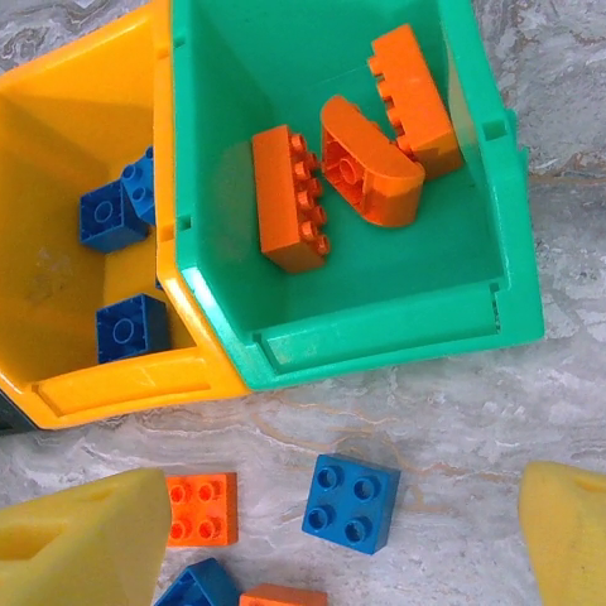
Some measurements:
Q: Direction check: does moving the orange square lego at pixel x=201, y=509 to the green container at pixel x=362, y=342 mean going left or right in the image?
A: right
Q: Is the robot hand farther right than the yellow-orange container at pixel x=48, y=253?
A: yes
Q: The spot occupied by the blue square lego at pixel x=350, y=504 is where the green container at pixel x=362, y=342 needs to end up; what move in the camera's left/right, up/down and forward/back directions gets it there?
A: left 0.5 centimetres, down 6.5 centimetres and forward 0.7 centimetres
Q: Which vertical image direction gets the gripper lined up with the orange square lego at pixel x=201, y=509?
A: down
